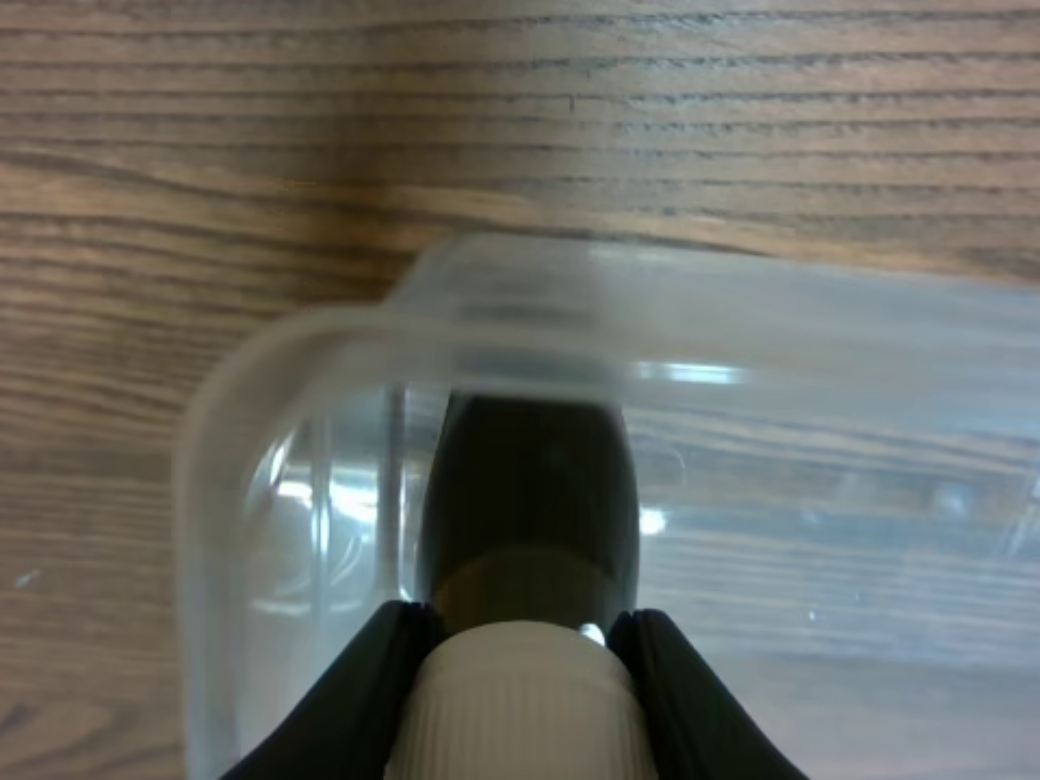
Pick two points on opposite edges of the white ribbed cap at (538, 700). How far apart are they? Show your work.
Actual span ≈ 2.4 cm
Edges: (408, 700), (635, 700)
Span in the image = 635 − 408 = 227 px
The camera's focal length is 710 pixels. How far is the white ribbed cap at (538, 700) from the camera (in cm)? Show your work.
Distance from the camera = focal length × actual span ÷ span in the image = 710 × 2.4 ÷ 227 = 7.5 cm
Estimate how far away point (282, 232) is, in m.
0.157
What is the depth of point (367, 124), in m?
0.149
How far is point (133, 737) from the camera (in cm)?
21.7
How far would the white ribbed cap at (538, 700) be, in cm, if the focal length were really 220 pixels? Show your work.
Distance from the camera = focal length × actual span ÷ span in the image = 220 × 2.4 ÷ 227 = 2.3 cm
